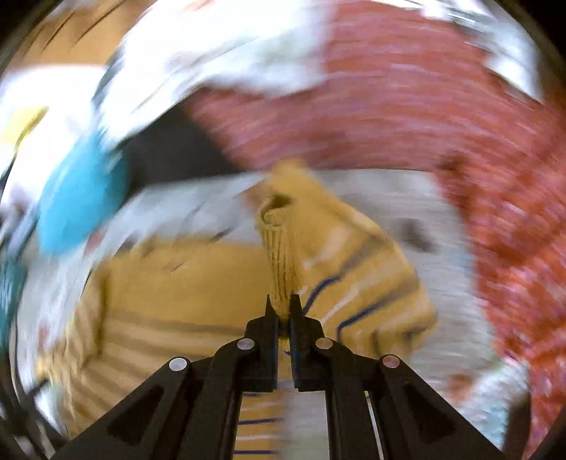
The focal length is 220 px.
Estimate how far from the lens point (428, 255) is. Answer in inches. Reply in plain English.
In camera coordinates, point (428, 255) has a depth of 13.3 inches.
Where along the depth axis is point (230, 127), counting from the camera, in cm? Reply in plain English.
In camera coordinates, point (230, 127) has a depth of 43.1 centimetres.
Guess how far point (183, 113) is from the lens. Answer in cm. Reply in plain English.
In camera coordinates, point (183, 113) has a depth of 40.0 centimetres.
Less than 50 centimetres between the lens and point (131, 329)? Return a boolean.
True
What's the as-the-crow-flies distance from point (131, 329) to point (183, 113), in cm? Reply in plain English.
The Euclidean distance from point (131, 329) to point (183, 113) measures 45.8 centimetres.
